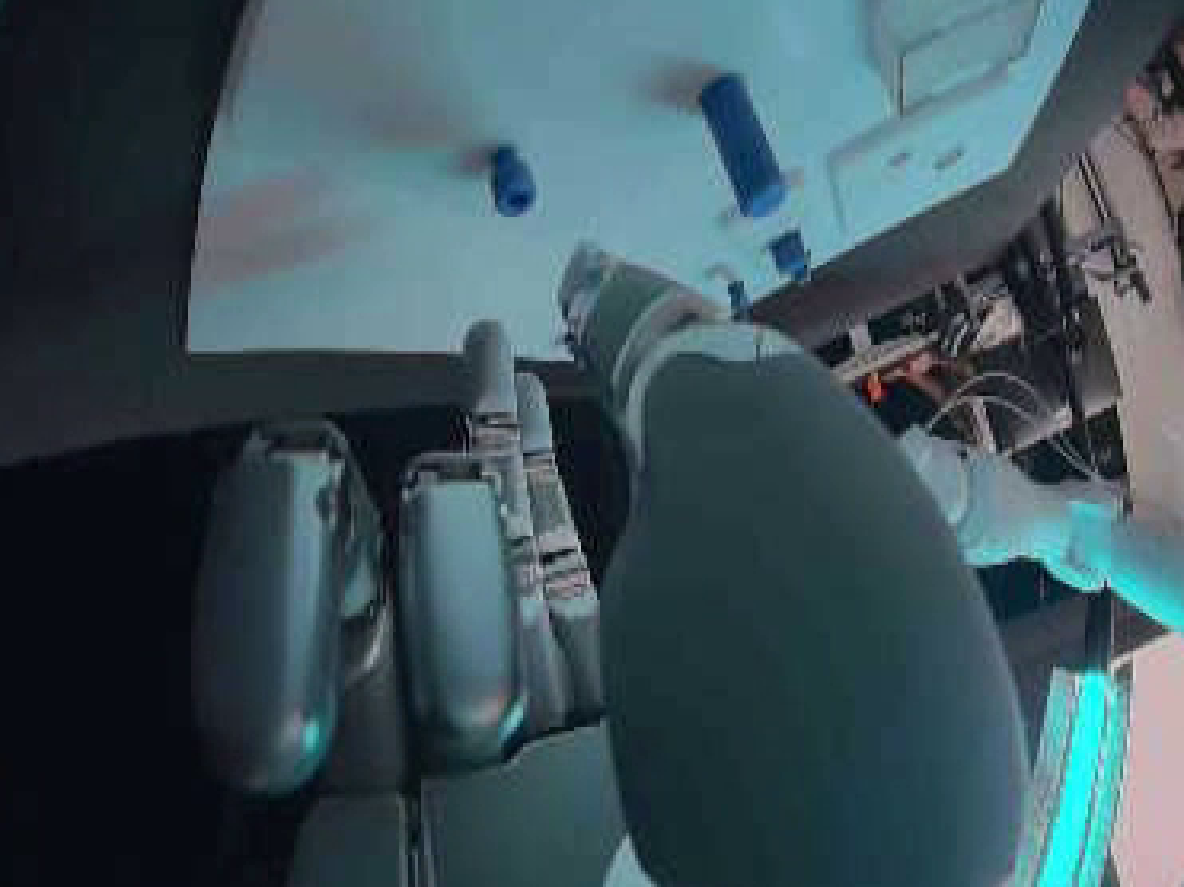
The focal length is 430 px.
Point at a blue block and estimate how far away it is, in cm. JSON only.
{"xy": [732, 122], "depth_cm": 11.6}
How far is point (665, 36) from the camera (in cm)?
10.1
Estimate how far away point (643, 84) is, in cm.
11.5
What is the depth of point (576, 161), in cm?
13.8
